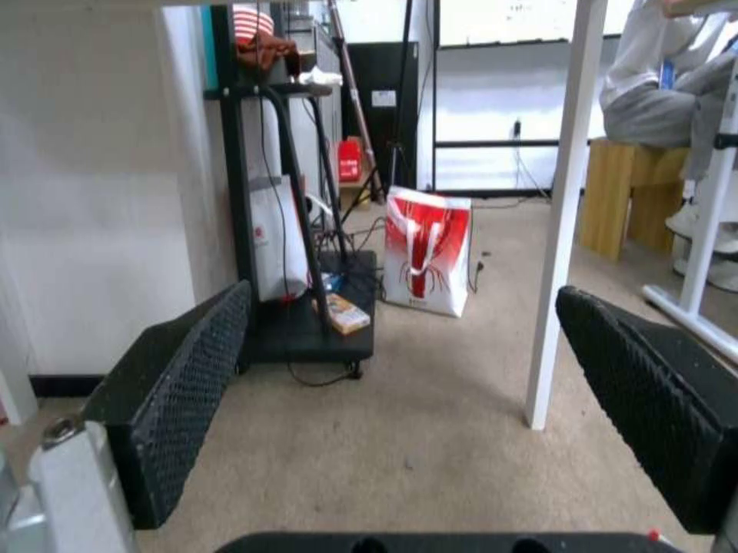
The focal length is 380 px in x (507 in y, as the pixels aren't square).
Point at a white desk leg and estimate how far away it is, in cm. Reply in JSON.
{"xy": [565, 221], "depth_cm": 68.7}
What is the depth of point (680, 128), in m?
1.509
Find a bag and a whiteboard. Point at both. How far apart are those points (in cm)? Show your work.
Bag: pixel (427, 239), depth ≈ 123.0 cm
Whiteboard: pixel (470, 25), depth ≈ 229.7 cm
Gap in the image plane ≈ 116.0 cm
Depth gap = 229.7 - 123.0 = 106.7 cm
Distance = sqrt(gap in the image plane^2 + depth gap^2) = sqrt(116.0^2 + 106.7^2) = 157.6 cm
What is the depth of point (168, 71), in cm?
76.7
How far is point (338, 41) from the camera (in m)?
2.429
